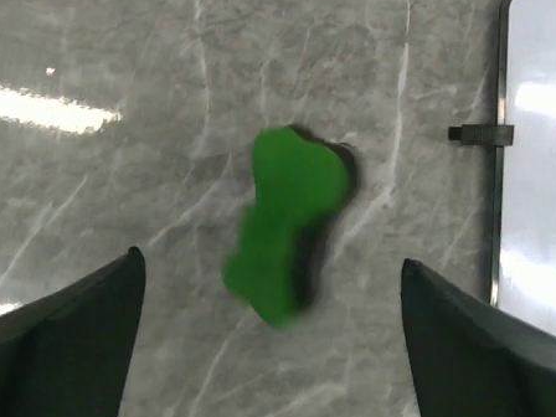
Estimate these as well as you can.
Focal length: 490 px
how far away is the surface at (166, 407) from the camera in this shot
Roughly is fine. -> 283 mm.
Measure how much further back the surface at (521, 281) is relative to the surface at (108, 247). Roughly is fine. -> 50 mm.
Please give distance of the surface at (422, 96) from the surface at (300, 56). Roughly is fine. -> 86 mm.
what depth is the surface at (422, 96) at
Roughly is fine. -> 310 mm.
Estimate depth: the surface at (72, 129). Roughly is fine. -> 249 mm.
